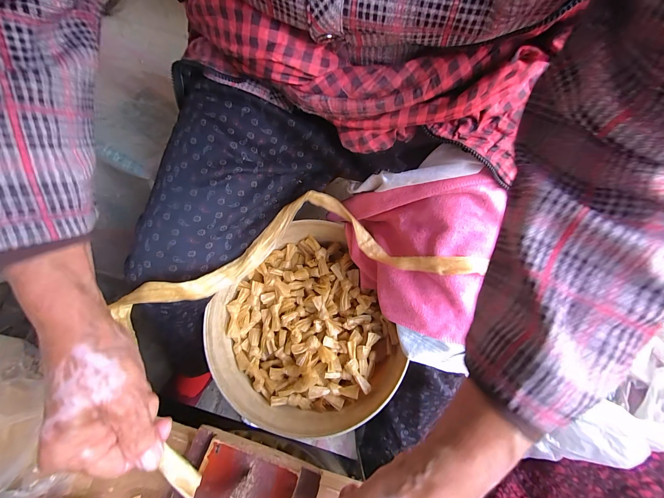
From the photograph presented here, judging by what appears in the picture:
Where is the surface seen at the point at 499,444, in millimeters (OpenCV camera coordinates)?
(96, 113, 162)

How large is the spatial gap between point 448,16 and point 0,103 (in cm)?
28.2

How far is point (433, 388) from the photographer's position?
423 mm

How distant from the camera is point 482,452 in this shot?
0.162 meters

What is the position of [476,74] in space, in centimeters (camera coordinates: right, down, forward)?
(12.8, -15.6, 25.0)

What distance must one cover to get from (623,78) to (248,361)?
50.6 centimetres

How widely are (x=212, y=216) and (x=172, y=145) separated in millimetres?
94

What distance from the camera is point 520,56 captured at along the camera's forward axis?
233mm

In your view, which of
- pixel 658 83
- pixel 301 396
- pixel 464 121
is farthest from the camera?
pixel 301 396

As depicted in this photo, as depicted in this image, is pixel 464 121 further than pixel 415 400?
No

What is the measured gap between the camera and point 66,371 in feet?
0.592

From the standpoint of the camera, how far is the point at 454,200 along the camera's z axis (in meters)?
0.329

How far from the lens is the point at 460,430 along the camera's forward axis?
0.577 feet

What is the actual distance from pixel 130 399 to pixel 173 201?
0.630 feet

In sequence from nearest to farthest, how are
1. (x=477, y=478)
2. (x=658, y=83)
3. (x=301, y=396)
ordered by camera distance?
(x=658, y=83) < (x=477, y=478) < (x=301, y=396)

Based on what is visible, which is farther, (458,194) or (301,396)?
(301,396)

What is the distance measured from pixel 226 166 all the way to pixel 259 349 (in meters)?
0.302

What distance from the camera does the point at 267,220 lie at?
1.155 ft

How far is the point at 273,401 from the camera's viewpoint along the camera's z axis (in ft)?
1.384

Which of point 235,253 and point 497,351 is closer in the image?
point 497,351

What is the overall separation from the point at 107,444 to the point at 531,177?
33.6 centimetres

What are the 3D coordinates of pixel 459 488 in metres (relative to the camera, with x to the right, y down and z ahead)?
(0.073, 0.137, 0.160)

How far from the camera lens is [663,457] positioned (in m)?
0.552
